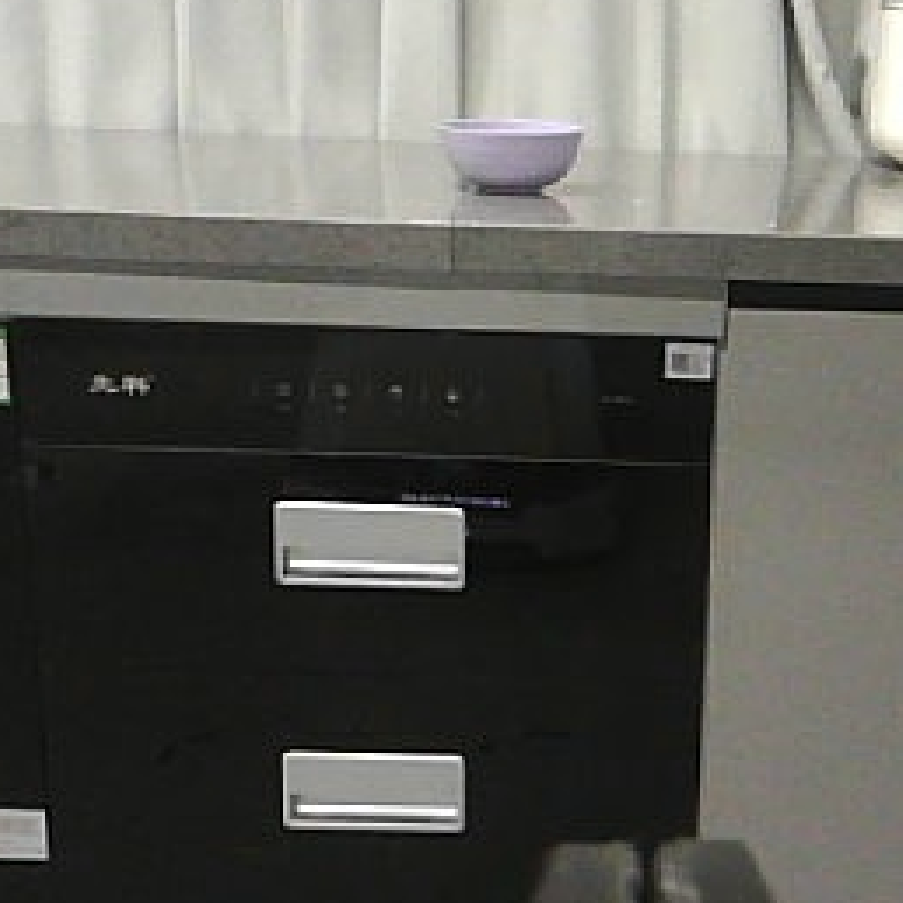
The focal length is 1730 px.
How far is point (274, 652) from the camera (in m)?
1.541
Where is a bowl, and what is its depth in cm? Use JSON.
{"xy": [509, 155], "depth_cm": 154.8}
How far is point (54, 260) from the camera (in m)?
1.424
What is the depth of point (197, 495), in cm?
149.2
